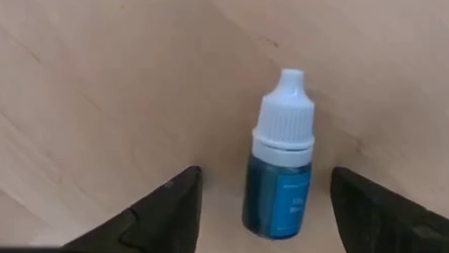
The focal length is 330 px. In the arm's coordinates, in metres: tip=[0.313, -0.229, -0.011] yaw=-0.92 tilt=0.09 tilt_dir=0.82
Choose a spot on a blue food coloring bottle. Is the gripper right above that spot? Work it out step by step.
Blue food coloring bottle: at (278, 177)
Spot straight below the gripper: (265, 189)
Error right in the image: about 0.001 m
Error up in the image: about 0.012 m
Image right, in the arm's axes = (cos(yaw), sin(yaw)) = (cos(-0.92), sin(-0.92)) = (0.606, -0.796)
Image up, in the arm's axes = (-sin(yaw), cos(yaw)) = (0.796, 0.606)
Move = error right * image right + error up * image up = 0.001 * (0.606, -0.796) + 0.012 * (0.796, 0.606) = (0.010, 0.006) m
Target = tip + move = (0.313, -0.229) + (0.010, 0.006) = (0.323, -0.223) m
Length of the move = sqrt(0.010^2 + 0.006^2) = 0.012 m
Lined up (within 0.02 m)? 0.012 < 0.02, so yes
